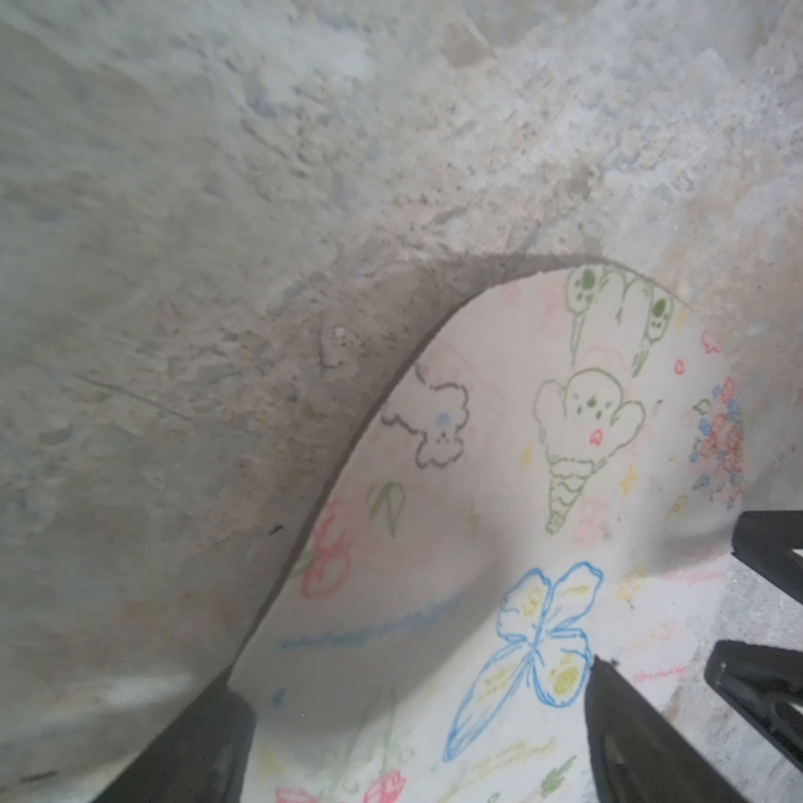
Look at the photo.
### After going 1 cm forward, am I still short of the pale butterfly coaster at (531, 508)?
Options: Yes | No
Yes

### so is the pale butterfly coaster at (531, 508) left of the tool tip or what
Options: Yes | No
No

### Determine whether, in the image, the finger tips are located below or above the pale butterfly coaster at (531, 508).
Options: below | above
below

